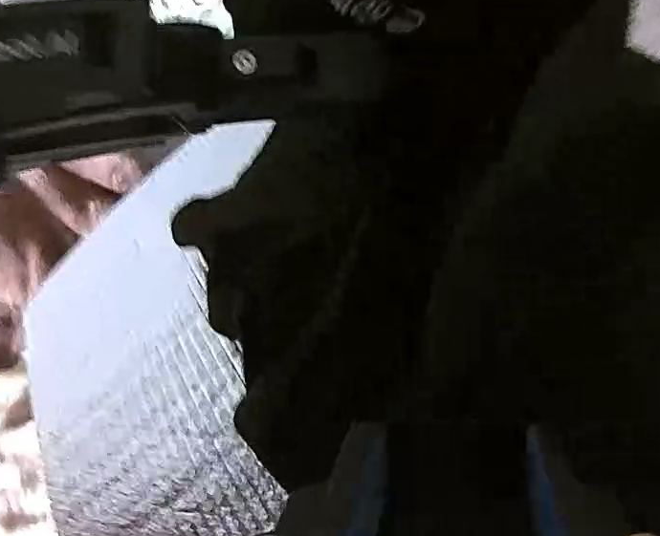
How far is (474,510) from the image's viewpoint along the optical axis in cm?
12.6

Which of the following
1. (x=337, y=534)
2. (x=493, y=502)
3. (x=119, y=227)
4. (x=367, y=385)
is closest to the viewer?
(x=337, y=534)

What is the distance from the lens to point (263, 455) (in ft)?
0.551

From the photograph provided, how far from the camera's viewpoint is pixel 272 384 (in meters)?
0.171

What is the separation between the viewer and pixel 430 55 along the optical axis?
150 mm

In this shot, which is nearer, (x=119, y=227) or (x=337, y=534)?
(x=337, y=534)

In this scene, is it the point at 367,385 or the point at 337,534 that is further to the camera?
the point at 367,385

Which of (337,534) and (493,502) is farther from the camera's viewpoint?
(493,502)

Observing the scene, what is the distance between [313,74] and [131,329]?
0.154 meters

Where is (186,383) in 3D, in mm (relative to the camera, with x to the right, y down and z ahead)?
(-54, 42, 212)

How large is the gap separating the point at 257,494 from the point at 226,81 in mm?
115

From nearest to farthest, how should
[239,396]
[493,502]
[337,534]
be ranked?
[337,534]
[493,502]
[239,396]

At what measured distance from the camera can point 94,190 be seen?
2.904ft

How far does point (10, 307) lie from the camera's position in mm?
858

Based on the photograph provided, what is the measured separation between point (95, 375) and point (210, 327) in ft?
0.224

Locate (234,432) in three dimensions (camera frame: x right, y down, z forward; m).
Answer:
(-0.032, 0.053, 0.187)

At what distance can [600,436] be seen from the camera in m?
0.119

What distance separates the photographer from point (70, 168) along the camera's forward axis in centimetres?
90.7

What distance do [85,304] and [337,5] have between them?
20.3 centimetres

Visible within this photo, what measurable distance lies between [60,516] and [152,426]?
0.190 ft

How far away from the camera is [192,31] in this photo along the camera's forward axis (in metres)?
0.128

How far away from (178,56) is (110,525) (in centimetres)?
15.6

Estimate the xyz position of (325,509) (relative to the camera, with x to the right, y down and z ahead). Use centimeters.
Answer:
(-0.2, 3.8, 8.8)
